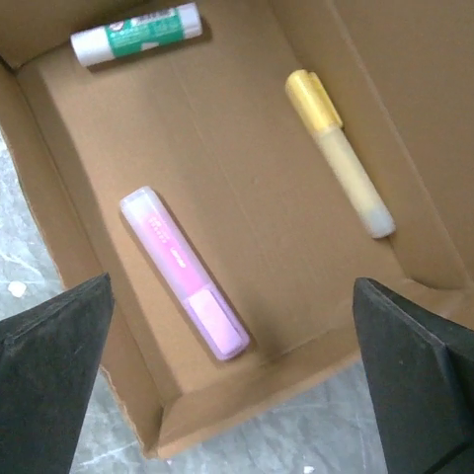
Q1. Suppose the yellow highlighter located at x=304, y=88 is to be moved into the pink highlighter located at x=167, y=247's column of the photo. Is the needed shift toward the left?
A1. Yes.

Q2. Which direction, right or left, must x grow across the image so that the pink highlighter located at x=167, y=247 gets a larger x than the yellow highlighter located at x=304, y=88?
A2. Left.

